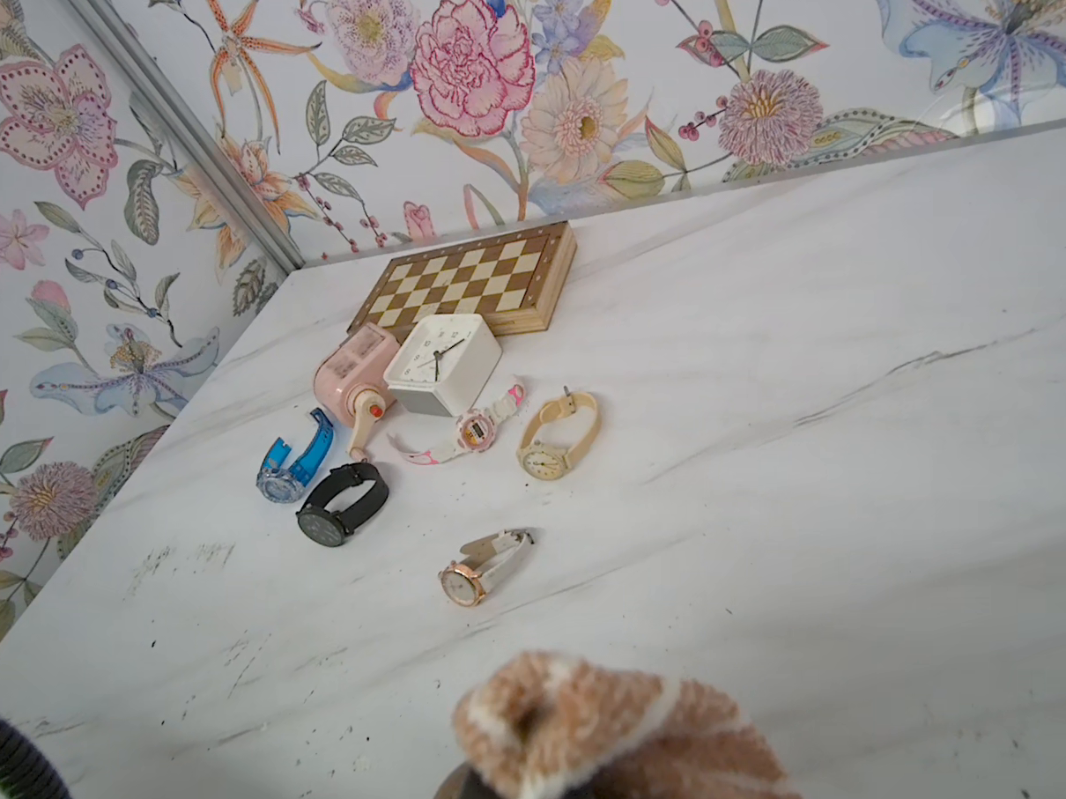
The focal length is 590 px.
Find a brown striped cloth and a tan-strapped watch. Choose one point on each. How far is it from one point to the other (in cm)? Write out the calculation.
Brown striped cloth: at (682, 736), depth ≈ 8.7 cm
Tan-strapped watch: at (547, 461), depth ≈ 42.9 cm
Offset across the image ≈ 1.4 cm
Depth offset = 42.9 - 8.7 = 34.2 cm
Straight-line distance = √(offset across the image² + depth offset²) = √(1.4² + 34.2²) = 34.2 cm
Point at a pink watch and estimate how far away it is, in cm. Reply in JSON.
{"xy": [477, 427], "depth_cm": 48.2}
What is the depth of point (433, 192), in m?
0.775
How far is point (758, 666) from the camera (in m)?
0.302
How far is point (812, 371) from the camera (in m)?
0.396
